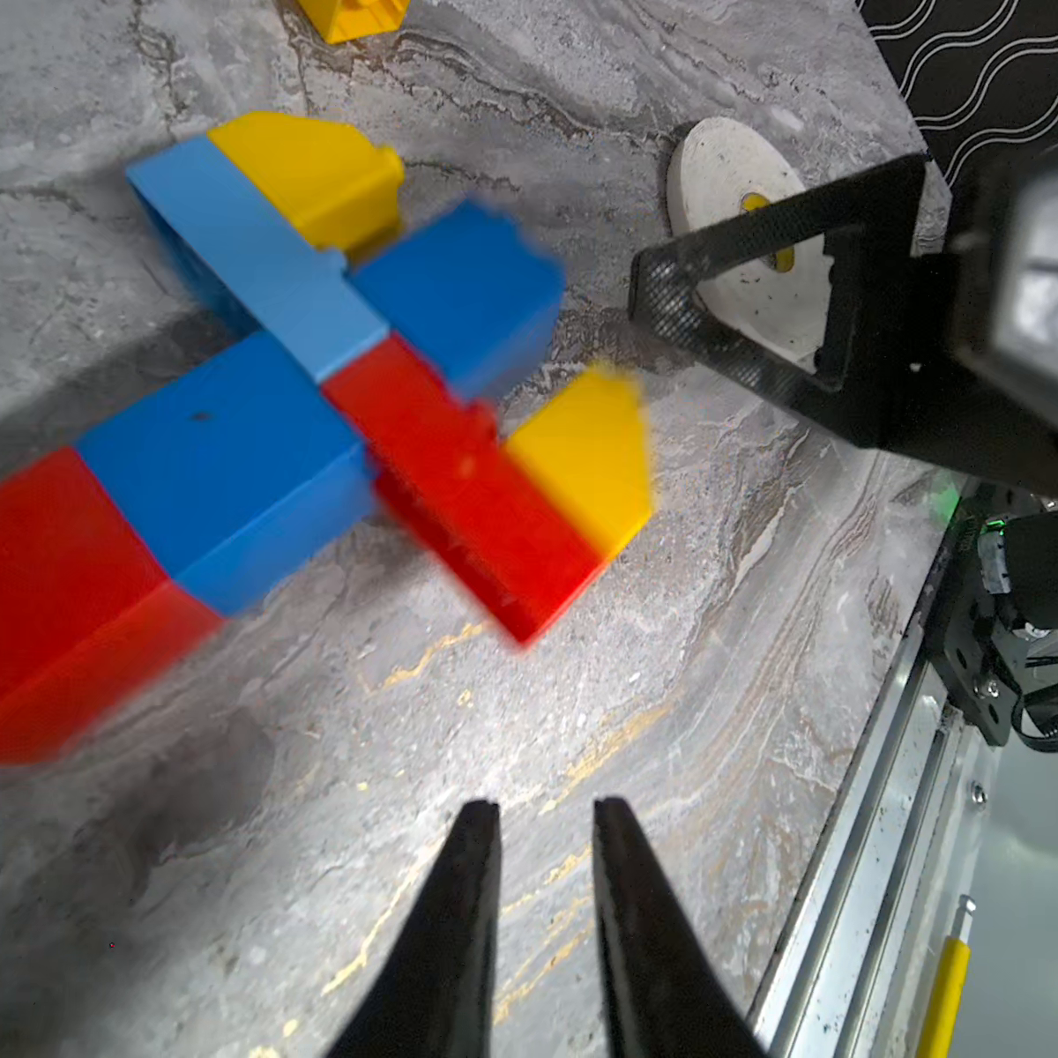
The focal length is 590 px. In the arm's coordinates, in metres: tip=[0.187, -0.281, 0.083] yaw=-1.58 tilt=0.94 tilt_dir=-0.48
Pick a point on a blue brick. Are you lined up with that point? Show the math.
Blue brick: at (227, 465)
Where the gripper would land, going straight down: (402, 791)
Offset right in the picture ≈ -0.054 m
Offset up in the picture ≈ 0.059 m
Picture right, in the arm's axes = (cos(yaw), sin(yaw)) = (cos(-1.58), sin(-1.58)) = (-0.009, -1.000)
Picture up, in the arm's axes = (-sin(yaw), cos(yaw)) = (1.000, -0.009)
Move = offset right × picture right + offset up × picture up = -0.054 × (-0.009, -1.000) + 0.059 × (1.000, -0.009) = (0.059, 0.053) m
Target = tip + move = (0.187, -0.281) + (0.059, 0.053) = (0.246, -0.228) m
Length of the move = √(0.059² + 0.053²) = 0.079 m
Lined up (within 0.02 m)? 0.079 ≥ 0.02, so no
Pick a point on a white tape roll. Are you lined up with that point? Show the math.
White tape roll: at (727, 167)
Where the gripper would land, going straight down: (402, 791)
Offset right in the picture ≈ 0.139 m
Offset up in the picture ≈ 0.259 m
Picture right, in the arm's axes = (cos(yaw), sin(yaw)) = (cos(-1.58), sin(-1.58)) = (-0.009, -1.000)
Picture up, in the arm's axes = (-sin(yaw), cos(yaw)) = (1.000, -0.009)
Move = offset right × picture right + offset up × picture up = 0.139 × (-0.009, -1.000) + 0.259 × (1.000, -0.009) = (0.258, -0.141) m
Target = tip + move = (0.187, -0.281) + (0.258, -0.141) = (0.445, -0.422) m
Length of the move = √(0.258² + (-0.141)²) = 0.294 m
Lined up (within 0.02 m)? 0.294 ≥ 0.02, so no
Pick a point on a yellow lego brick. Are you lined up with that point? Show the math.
Yellow lego brick: at (580, 446)
Where the gripper would land, going straight down: (402, 791)
Offset right in the picture ≈ 0.009 m
Offset up in the picture ≈ 0.067 m
Picture right, in the arm's axes = (cos(yaw), sin(yaw)) = (cos(-1.58), sin(-1.58)) = (-0.009, -1.000)
Picture up, in the arm's axes = (-sin(yaw), cos(yaw)) = (1.000, -0.009)
Move = offset right × picture right + offset up × picture up = 0.009 × (-0.009, -1.000) + 0.067 × (1.000, -0.009) = (0.067, -0.010) m
Target = tip + move = (0.187, -0.281) + (0.067, -0.010) = (0.254, -0.291) m
Length of the move = √(0.067² + (-0.010)²) = 0.068 m
Lined up (within 0.02 m)? 0.068 ≥ 0.02, so no
